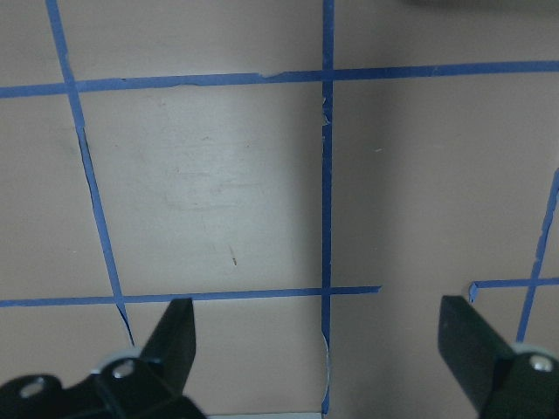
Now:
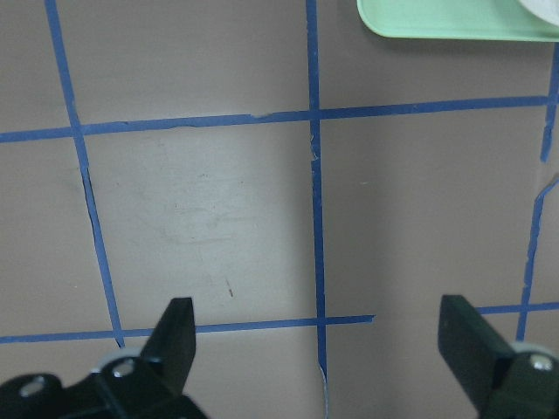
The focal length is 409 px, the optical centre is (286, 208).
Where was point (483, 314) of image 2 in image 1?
[491, 288]
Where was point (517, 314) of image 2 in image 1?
[525, 288]
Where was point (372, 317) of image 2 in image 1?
[378, 288]
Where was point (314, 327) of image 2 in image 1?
[319, 297]
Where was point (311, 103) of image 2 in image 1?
[324, 62]
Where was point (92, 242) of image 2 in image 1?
[90, 206]
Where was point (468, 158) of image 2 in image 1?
[489, 126]
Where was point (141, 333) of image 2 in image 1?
[141, 299]
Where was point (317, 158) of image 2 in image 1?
[329, 123]
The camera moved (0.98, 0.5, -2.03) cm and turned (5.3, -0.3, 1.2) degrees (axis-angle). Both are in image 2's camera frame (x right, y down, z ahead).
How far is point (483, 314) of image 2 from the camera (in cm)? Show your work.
Same point in image 1: (491, 288)
Lens distortion: small
Corrected for the turn = (491, 288) rotated by (-5.3, 0.3, -1.2) degrees = (500, 324)
Disparity in x = 500 - 483 = 17 px
Pixels from centre = 500 - 286 = 214 px
Depth = (focal length * move right - pixels from centre * move ahead) / disparity = (409 * 0.98 - 214 * (-2.03)) / 17 = (400.82 - (-434.42)) / 17 = 835.24 / 17 = 49.1 cm
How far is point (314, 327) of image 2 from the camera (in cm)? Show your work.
Same point in image 1: (319, 297)
Lens distortion: small
Corrected for the turn = (319, 297) rotated by (-5.3, 0.3, -1.2) degrees = (324, 337)
Disparity in x = 324 - 314 = 10 px
Pixels from centre = 324 - 286 = 38 px
Depth = (focal length * move right - pixels from centre * move ahead) / disparity = (409 * 0.98 - 38 * (-2.03)) / 10 = (400.82 - (-77.14)) / 10 = 477.96 / 10 = 47.8 cm
